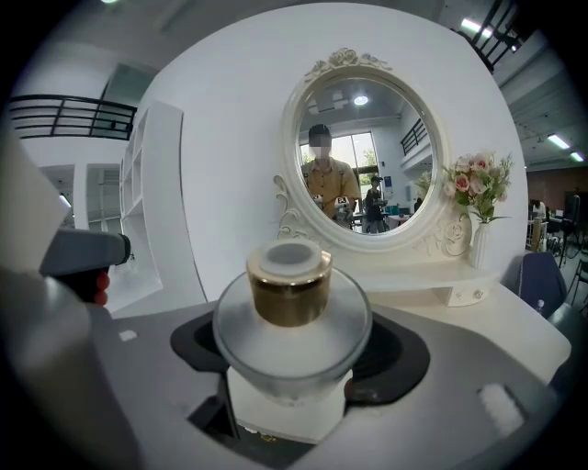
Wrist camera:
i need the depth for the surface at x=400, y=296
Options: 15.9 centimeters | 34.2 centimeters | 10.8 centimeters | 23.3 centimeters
34.2 centimeters
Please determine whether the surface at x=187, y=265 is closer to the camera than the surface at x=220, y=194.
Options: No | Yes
No
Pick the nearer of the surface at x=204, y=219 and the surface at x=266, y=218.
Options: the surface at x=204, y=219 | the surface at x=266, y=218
the surface at x=266, y=218
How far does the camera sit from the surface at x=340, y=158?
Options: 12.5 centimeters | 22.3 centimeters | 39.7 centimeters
39.7 centimeters
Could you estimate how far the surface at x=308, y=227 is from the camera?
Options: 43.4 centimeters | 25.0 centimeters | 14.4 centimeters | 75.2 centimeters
43.4 centimeters
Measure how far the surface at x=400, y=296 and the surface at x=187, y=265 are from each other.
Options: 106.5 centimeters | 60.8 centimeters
106.5 centimeters
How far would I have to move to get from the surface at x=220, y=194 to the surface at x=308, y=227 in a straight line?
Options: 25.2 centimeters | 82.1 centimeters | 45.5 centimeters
45.5 centimeters
